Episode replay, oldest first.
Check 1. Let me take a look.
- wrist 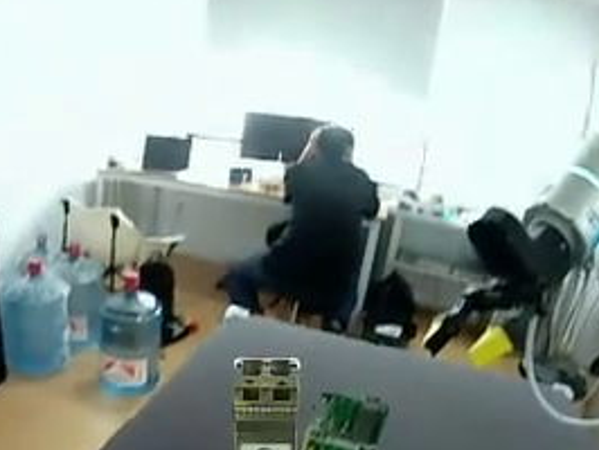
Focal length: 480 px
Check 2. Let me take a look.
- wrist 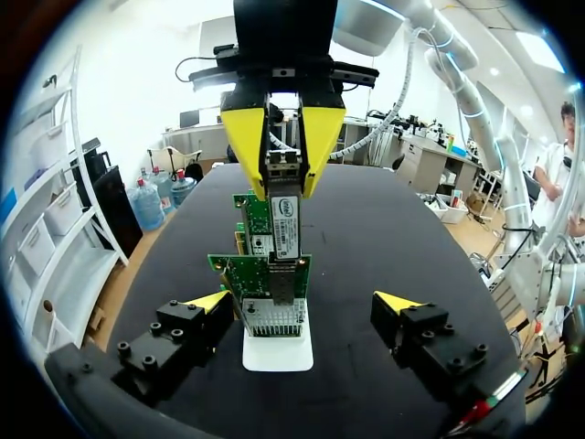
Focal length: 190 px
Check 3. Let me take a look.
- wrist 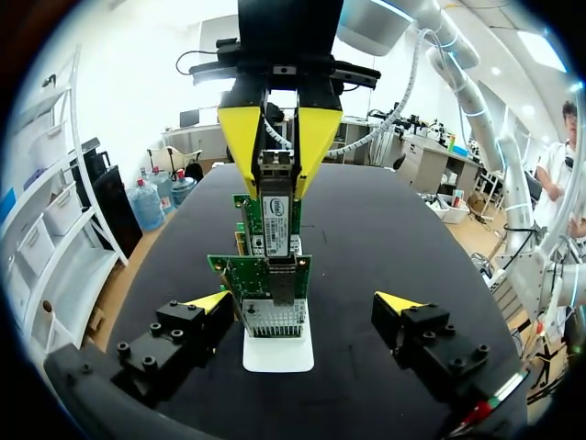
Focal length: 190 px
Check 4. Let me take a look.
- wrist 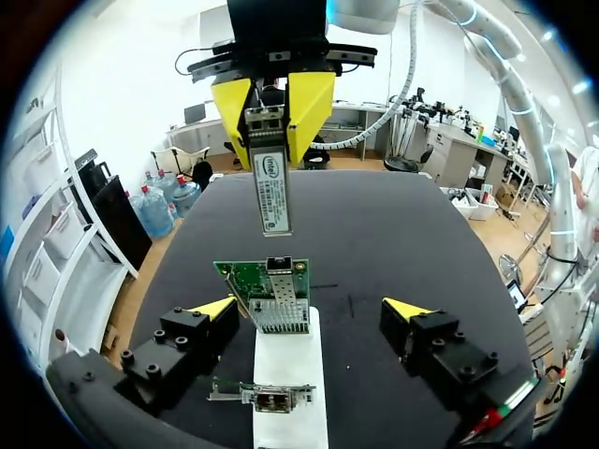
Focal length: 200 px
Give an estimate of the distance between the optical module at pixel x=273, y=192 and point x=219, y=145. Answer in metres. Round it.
3.2 m

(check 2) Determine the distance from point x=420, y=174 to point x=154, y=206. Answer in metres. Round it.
2.6 m

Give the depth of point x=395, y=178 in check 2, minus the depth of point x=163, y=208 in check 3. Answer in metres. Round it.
-1.0 m

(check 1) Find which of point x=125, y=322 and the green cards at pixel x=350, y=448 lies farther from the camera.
point x=125, y=322

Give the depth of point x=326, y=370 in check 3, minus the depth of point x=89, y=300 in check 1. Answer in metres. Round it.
-1.8 m

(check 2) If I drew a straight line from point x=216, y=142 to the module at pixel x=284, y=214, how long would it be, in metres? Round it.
3.3 m

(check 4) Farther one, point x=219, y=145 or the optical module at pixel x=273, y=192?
point x=219, y=145

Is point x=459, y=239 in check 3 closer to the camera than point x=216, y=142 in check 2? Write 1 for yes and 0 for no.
1

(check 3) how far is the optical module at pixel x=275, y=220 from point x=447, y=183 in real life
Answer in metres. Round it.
2.5 m

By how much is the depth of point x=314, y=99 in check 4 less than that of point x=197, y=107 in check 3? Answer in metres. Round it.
2.4 m

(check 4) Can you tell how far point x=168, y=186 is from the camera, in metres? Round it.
1.4 m

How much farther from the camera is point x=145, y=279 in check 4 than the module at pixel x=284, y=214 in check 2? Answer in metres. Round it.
1.0 m

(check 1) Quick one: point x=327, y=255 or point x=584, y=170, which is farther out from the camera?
point x=327, y=255

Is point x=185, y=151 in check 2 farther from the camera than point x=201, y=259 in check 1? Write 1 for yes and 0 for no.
0

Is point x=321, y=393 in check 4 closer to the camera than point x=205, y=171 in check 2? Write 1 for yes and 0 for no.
1

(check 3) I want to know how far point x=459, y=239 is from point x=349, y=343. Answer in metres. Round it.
2.1 m

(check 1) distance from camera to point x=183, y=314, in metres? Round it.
2.6 m

